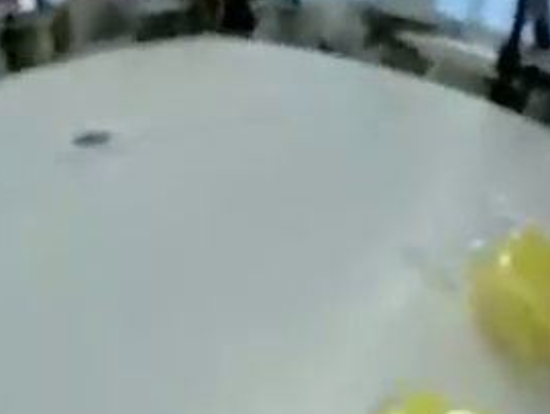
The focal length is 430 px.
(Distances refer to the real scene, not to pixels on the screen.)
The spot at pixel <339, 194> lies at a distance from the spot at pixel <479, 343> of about 158 mm.
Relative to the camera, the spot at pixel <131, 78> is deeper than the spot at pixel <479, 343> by 424 mm.
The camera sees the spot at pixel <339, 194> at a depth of 324 mm.
